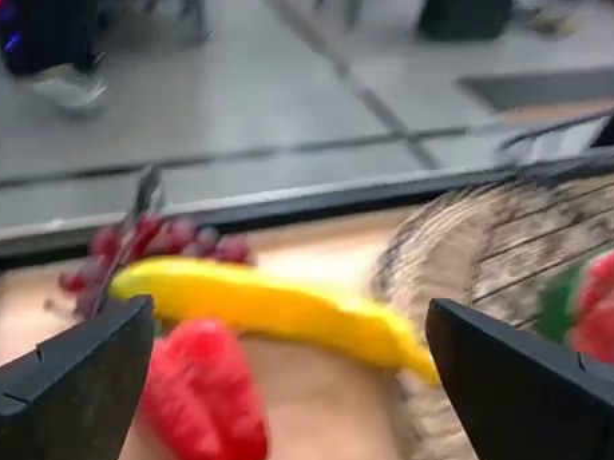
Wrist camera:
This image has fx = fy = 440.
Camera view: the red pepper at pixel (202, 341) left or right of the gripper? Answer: To line up with the red pepper at pixel (202, 341), the gripper must shift left.
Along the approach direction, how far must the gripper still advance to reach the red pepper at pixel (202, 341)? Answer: In the gripper's forward direction, the gap from the tips to the red pepper at pixel (202, 341) measures 93 millimeters.
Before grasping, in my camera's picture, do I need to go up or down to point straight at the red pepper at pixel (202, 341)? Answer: In this camera frame, the fingers aim at the red pepper at pixel (202, 341) once they move down.
